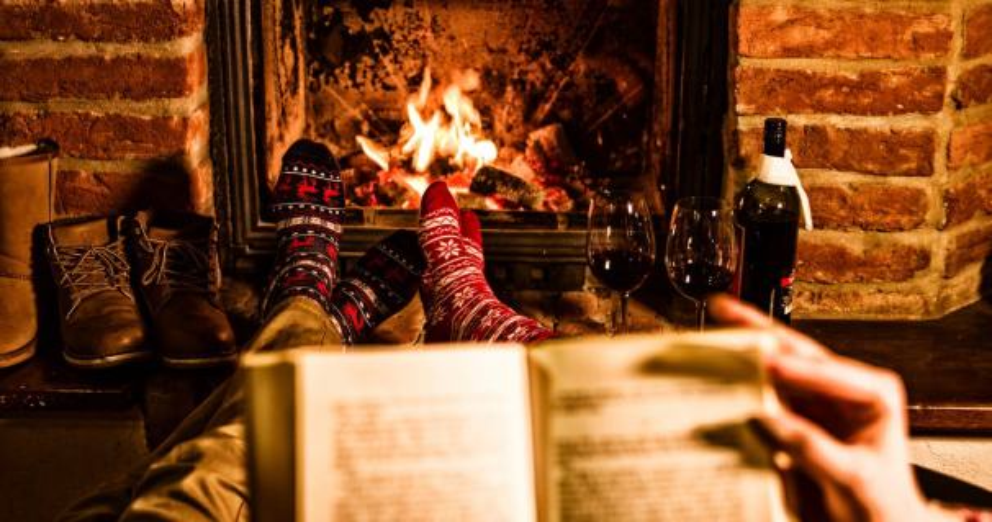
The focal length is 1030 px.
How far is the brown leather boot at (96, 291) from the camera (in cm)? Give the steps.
Opposite edges: (81, 218), (106, 368)
True span ≈ 21.4 cm
Span in pixels = √((106 - 81)² + (368 - 218)²) = 152 px
Depth = focal length · true span / span in pixels = 1030 · 21.4 / 152 = 145.0 cm
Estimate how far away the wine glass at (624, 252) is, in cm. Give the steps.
Opposite edges: (620, 190), (620, 330)
True span ≈ 17.8 cm
Span in pixels = 330 - 190 = 140 px
Depth = focal length · true span / span in pixels = 1030 · 17.8 / 140 = 131.0 cm
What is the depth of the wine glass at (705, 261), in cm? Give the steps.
Opposite edges: (710, 197), (698, 327)
True span ≈ 15.6 cm
Span in pixels = √((710 - 698)² + (327 - 197)²) = 131 px
Depth = focal length · true span / span in pixels = 1030 · 15.6 / 131 = 122.7 cm
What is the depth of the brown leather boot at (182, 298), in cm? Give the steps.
Opposite edges: (165, 212), (194, 367)
True span ≈ 22.6 cm
Span in pixels = √((194 - 165)² + (367 - 212)²) = 158 px
Depth = focal length · true span / span in pixels = 1030 · 22.6 / 158 = 147.3 cm
